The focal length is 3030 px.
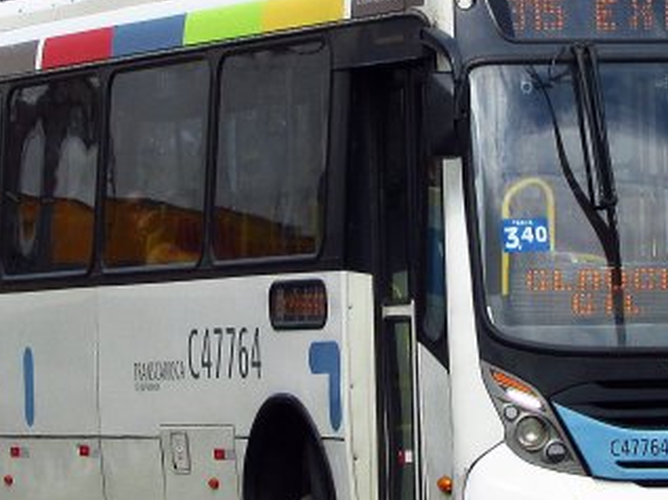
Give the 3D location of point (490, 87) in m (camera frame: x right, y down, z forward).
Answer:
(0.66, -0.69, 12.85)

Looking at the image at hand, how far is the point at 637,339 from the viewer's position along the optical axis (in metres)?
12.6

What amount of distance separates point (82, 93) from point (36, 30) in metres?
0.97

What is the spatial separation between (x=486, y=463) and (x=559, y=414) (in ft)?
1.20

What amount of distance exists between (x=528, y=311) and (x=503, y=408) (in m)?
0.42

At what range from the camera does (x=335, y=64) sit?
13764mm

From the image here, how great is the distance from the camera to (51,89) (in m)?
16.3

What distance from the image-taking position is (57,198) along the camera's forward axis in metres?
16.1

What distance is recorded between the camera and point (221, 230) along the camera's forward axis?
47.7 ft

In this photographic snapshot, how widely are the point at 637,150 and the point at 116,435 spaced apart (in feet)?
12.8

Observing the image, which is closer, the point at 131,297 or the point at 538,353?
the point at 538,353

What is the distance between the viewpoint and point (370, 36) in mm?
13519

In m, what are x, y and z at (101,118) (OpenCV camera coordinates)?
(-1.20, -0.68, 15.72)

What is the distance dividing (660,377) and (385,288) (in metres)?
1.44

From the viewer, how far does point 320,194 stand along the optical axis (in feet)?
45.1

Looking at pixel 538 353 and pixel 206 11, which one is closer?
pixel 538 353

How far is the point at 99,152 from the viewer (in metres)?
15.7

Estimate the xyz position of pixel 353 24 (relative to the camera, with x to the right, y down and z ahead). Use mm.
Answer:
(90, -1018, 13645)

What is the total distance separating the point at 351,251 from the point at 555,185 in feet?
3.91

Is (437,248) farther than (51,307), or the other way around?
(51,307)

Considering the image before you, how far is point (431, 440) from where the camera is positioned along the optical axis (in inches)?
510
